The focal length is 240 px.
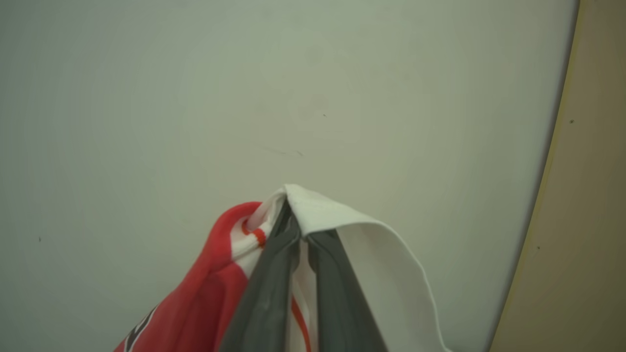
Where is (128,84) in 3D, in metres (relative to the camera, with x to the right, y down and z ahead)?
(-0.304, -0.180, 0.370)

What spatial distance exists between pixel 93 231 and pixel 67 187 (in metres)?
0.09

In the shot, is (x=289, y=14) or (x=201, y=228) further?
(x=201, y=228)

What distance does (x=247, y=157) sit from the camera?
0.44 meters

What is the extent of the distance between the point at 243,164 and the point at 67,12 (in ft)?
1.13

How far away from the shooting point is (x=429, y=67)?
0.45 metres

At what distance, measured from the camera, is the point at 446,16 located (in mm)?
429

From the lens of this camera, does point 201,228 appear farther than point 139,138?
Yes

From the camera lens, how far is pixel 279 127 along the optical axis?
436mm

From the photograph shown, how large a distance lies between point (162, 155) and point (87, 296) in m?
0.31

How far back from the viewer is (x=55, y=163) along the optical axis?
374 millimetres

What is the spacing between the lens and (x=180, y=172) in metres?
0.43

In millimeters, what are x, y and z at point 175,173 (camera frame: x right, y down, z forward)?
(-255, -38, 427)

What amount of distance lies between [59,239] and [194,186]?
253mm

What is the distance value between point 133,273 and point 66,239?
0.13 metres

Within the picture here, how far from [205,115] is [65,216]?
1.002 ft

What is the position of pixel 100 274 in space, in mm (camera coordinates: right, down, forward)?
(-405, 151, 423)

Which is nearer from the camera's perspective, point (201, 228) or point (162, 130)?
point (162, 130)

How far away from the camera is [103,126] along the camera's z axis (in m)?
0.38

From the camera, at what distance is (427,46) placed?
1.432 feet

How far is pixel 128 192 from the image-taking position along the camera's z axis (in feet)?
1.37
